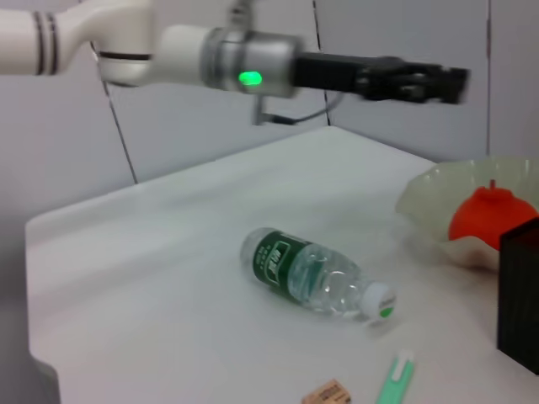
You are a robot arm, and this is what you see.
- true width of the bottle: 63 millimetres
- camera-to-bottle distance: 483 millimetres
